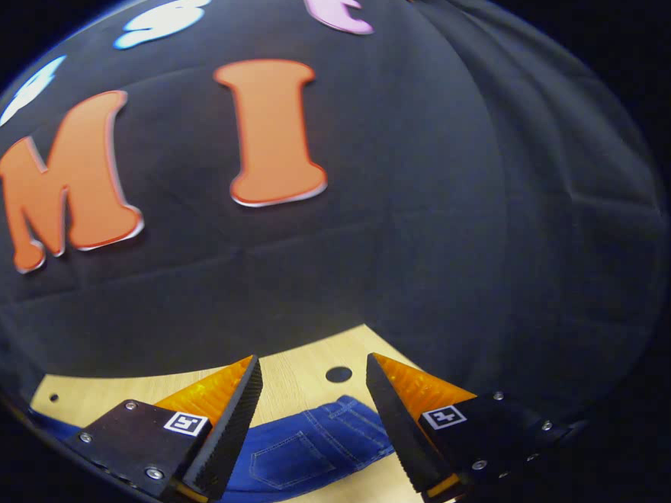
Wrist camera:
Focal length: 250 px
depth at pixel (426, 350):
606 mm
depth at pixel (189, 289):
353 mm
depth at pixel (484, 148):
420 mm
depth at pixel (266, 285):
415 mm
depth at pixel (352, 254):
471 mm
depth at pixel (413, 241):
521 mm
